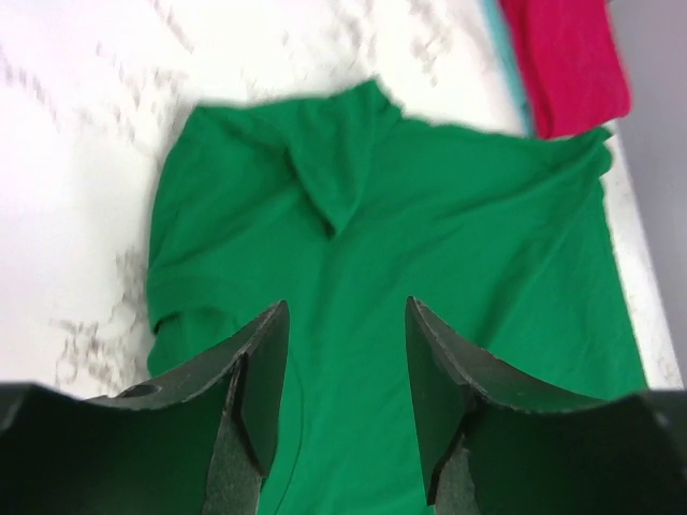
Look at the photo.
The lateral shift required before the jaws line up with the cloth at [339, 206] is 0.2 inches to the left.
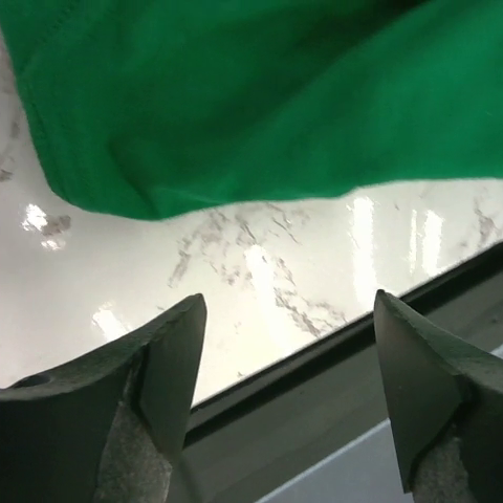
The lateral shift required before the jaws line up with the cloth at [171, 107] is 1.4 inches to the left.
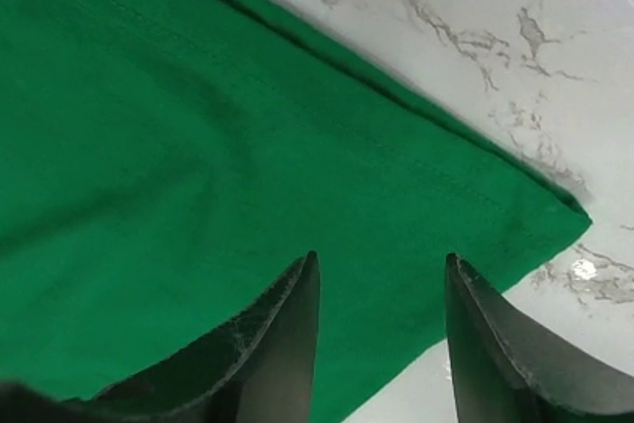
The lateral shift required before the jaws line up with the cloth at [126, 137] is 2.9 inches to the left.
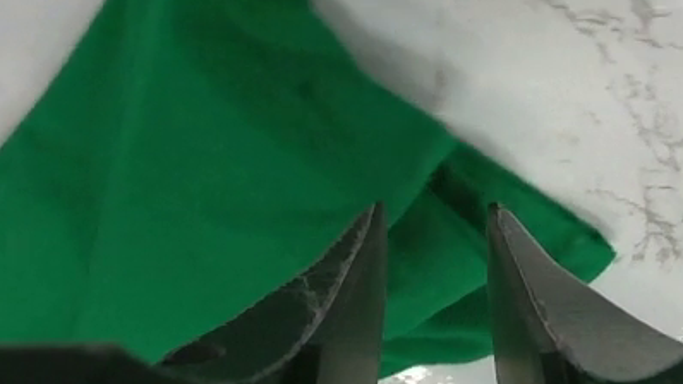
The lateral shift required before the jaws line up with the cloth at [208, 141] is 2.5 inches to the left.
